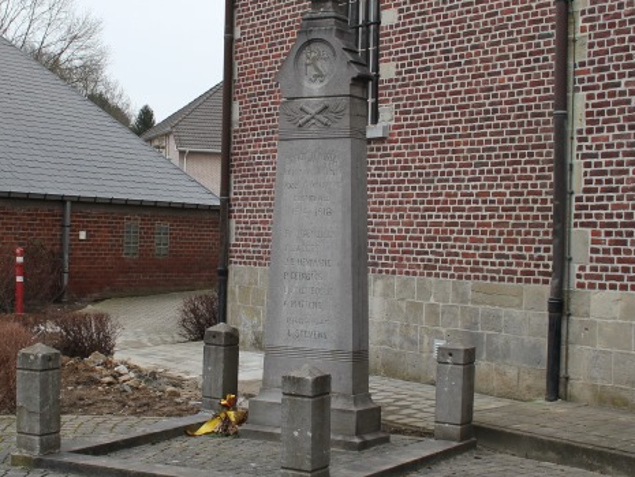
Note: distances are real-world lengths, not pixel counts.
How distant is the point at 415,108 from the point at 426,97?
7.9 inches

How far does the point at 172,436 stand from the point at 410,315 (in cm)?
395

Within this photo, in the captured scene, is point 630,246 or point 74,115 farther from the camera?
point 74,115

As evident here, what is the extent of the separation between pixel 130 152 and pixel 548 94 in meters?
16.8

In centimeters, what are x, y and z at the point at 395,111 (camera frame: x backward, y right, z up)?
(-1187, 90, 148)

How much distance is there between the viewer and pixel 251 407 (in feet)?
27.5

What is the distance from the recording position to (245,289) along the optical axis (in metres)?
14.1

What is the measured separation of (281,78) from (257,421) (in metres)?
2.79

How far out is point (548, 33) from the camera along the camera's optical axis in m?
10.2

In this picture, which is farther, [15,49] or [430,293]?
[15,49]

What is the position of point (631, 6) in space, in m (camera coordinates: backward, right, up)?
(-9.40, 2.87, 2.13)

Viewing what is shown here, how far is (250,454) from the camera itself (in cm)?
771

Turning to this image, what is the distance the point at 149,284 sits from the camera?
80.2ft

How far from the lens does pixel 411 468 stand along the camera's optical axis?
290 inches

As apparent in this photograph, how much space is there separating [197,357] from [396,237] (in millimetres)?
3627

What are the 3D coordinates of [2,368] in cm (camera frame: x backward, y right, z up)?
(-989, -307, -126)

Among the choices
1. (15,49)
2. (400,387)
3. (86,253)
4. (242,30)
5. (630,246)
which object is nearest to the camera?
(630,246)

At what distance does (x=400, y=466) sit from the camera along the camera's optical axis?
23.8ft

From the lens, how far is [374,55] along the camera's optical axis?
40.5 feet

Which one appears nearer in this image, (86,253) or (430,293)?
(430,293)

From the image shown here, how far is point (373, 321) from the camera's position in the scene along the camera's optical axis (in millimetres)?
12010

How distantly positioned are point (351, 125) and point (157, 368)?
576 centimetres

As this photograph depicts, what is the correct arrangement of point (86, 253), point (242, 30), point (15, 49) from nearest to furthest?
point (242, 30)
point (86, 253)
point (15, 49)
